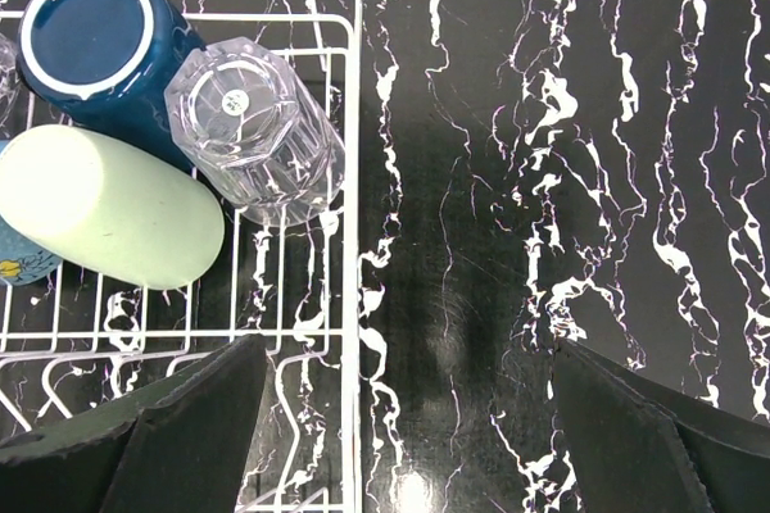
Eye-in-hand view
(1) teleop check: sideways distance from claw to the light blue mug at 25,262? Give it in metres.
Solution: 0.230 metres to the left.
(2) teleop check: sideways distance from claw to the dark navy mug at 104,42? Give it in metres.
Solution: 0.154 metres to the left.
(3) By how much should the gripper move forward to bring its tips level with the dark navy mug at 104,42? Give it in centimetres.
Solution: 17.8 centimetres.
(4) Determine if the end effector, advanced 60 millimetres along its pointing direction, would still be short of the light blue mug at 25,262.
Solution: Yes.
